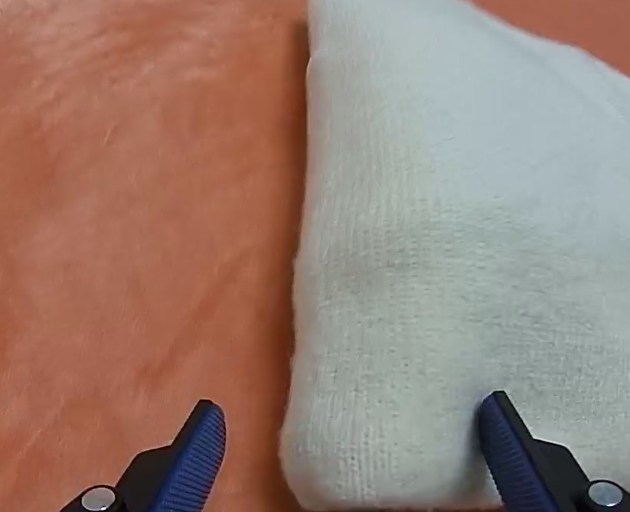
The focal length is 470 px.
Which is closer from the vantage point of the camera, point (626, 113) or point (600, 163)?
point (600, 163)

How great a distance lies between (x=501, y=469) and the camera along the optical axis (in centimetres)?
9.5

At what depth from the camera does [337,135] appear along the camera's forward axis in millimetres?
168

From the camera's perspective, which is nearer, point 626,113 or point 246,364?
point 246,364

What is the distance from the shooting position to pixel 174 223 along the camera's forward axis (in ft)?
0.620

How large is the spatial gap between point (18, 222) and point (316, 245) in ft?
0.441

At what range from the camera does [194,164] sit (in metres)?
0.207

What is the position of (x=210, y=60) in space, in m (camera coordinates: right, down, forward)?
(-0.061, -0.112, 0.250)

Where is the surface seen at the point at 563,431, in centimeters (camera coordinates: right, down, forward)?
(7.4, 5.2, 11.9)

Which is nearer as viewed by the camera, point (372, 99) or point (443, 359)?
point (443, 359)

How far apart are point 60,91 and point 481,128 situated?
0.700 feet

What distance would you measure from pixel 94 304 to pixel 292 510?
0.103 m

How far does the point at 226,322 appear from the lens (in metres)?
0.171

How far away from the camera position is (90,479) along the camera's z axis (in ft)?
0.432

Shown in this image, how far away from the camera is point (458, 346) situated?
12.2 cm

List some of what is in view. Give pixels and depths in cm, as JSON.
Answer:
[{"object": "cream knitted garment", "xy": [503, 256], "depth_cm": 13.6}, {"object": "plush orange blanket", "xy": [44, 210], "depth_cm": 18.2}]

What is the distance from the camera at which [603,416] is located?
12.3 centimetres

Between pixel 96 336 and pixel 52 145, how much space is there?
105mm
